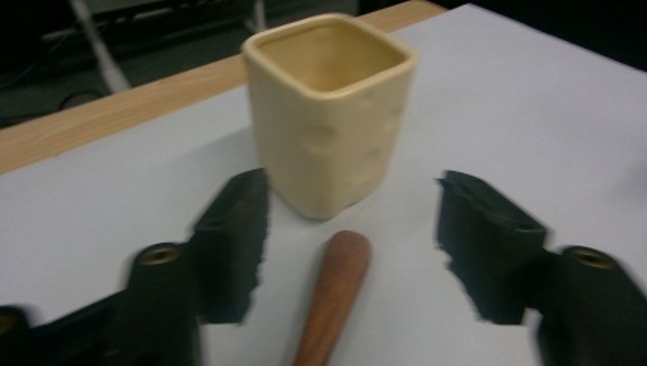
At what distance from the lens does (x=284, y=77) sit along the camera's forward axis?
0.566 ft

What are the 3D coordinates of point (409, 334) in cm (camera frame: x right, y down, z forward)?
(5.2, 9.1, 19.8)

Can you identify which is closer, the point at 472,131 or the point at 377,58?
the point at 377,58

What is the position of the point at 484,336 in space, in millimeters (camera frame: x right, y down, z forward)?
(97, 93, 199)

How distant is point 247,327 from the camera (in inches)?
7.74

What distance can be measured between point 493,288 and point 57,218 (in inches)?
11.23

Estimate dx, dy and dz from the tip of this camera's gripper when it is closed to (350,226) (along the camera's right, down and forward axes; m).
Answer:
(0.010, 0.025, 0.133)

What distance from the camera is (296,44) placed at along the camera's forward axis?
0.728ft

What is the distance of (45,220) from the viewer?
9.36 inches

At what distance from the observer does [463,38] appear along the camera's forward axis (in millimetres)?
454

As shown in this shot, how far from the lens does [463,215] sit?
8.6 cm

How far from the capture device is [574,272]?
0.063 meters

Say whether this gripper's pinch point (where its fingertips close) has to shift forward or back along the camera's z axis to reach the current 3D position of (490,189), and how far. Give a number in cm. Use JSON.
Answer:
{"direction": "back", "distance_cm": 2.6}

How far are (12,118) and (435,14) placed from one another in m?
1.482

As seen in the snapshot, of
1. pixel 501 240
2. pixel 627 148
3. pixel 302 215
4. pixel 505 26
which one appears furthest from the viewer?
pixel 505 26

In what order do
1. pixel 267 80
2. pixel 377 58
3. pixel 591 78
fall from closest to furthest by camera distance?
1. pixel 267 80
2. pixel 377 58
3. pixel 591 78

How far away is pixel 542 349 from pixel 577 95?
0.415m

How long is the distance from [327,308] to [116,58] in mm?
1769

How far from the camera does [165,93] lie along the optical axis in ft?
1.231

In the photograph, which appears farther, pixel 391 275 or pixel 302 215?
pixel 302 215

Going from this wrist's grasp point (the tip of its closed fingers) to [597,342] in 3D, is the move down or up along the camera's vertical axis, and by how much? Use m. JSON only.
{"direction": "down", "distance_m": 0.016}

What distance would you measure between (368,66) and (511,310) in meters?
0.184

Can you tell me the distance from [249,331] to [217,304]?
0.134 m

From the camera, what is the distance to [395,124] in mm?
216

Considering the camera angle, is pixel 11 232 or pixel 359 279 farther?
pixel 11 232

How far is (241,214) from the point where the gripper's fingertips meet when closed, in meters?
0.045

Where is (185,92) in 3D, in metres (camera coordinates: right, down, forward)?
(-0.158, -0.105, 0.378)
